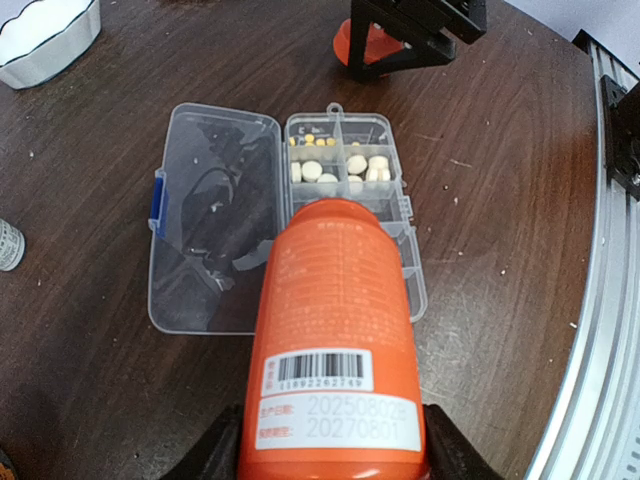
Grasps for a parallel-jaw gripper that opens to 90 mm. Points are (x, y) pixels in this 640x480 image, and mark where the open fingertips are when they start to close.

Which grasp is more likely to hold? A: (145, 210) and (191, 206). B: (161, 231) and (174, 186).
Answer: A

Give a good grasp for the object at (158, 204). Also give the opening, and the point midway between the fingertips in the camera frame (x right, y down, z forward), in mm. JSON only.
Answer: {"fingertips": [[146, 212], [190, 205]], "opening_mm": 28, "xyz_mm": [-91, -23, 176]}

